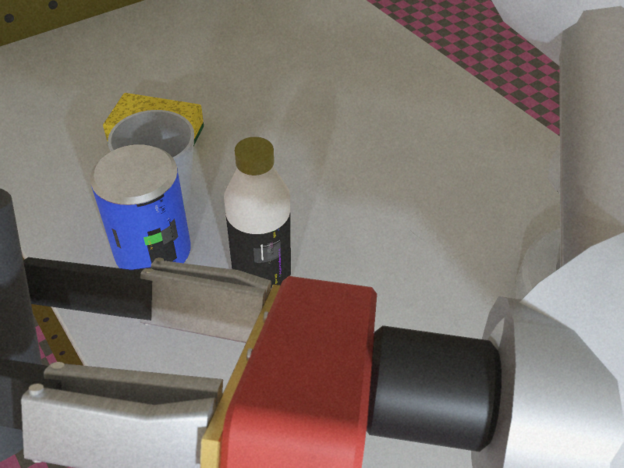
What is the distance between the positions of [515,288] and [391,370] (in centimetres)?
42.0

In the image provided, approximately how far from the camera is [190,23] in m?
0.943

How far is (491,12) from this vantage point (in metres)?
2.708

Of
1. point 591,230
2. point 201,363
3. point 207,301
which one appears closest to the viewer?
point 591,230

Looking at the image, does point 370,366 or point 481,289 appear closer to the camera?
point 370,366

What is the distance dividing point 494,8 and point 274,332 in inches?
107.19

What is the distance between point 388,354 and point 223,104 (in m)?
0.616

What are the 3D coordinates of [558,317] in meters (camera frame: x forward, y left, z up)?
(0.254, -0.091, -0.031)

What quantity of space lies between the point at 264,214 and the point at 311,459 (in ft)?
1.119

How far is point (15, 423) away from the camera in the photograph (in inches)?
9.53

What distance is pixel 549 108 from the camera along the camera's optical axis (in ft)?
7.580

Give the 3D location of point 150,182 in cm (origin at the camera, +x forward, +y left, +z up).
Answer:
(58.2, 13.6, 4.4)

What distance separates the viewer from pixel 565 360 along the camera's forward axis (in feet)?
0.789

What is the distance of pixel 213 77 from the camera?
2.832 ft

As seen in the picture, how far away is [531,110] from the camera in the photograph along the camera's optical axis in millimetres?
2303

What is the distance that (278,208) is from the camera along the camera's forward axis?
0.550m
